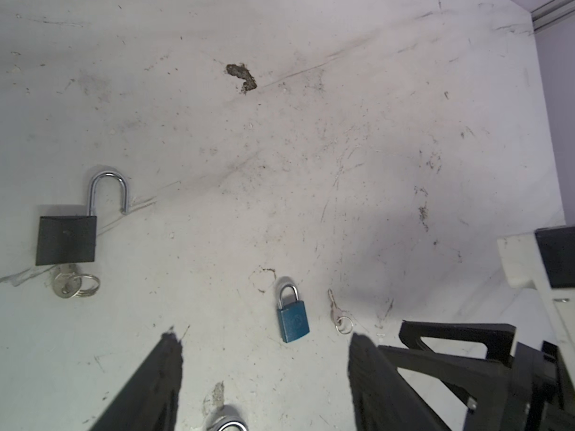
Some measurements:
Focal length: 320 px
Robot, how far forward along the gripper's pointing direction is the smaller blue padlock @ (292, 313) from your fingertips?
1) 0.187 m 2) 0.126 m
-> 2) 0.126 m
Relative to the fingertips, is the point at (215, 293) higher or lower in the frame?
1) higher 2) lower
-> 1) higher
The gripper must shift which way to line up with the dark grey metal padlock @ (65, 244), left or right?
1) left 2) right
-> 1) left
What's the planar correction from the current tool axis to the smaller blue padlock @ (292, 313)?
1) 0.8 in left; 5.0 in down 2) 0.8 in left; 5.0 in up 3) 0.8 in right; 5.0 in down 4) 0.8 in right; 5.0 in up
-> 3) 0.8 in right; 5.0 in down
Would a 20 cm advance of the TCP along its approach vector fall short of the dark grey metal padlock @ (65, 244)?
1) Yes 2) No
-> 2) No
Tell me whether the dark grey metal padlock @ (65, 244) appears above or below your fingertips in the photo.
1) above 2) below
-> 1) above
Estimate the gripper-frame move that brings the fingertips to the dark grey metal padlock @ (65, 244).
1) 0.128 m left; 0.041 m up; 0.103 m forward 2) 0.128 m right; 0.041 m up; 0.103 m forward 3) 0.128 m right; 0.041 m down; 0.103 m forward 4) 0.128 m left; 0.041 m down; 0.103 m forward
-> 4) 0.128 m left; 0.041 m down; 0.103 m forward
